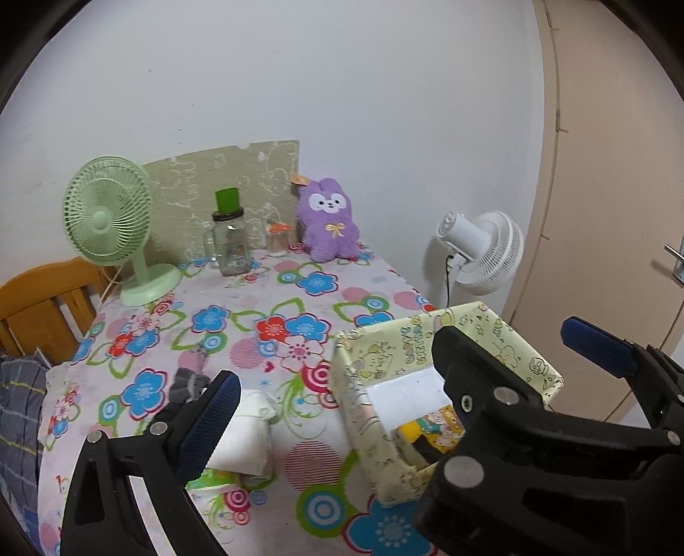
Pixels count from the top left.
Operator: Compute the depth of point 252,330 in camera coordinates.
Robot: 397 mm
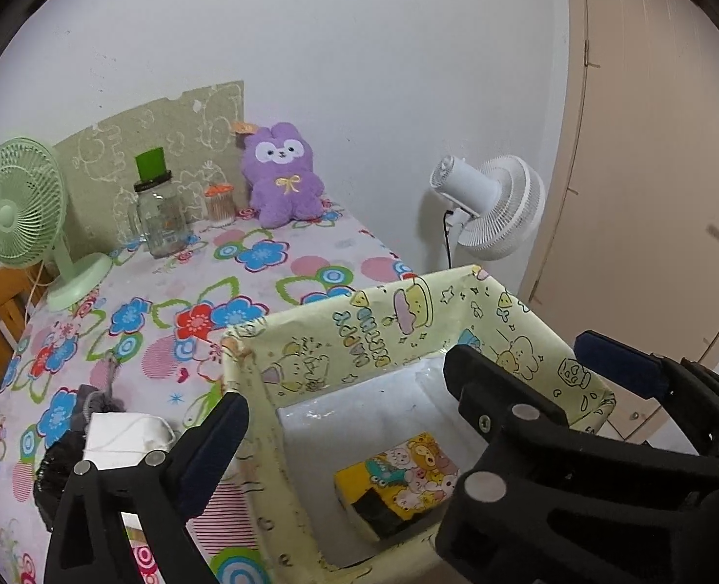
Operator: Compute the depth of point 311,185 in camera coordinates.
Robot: 518 mm
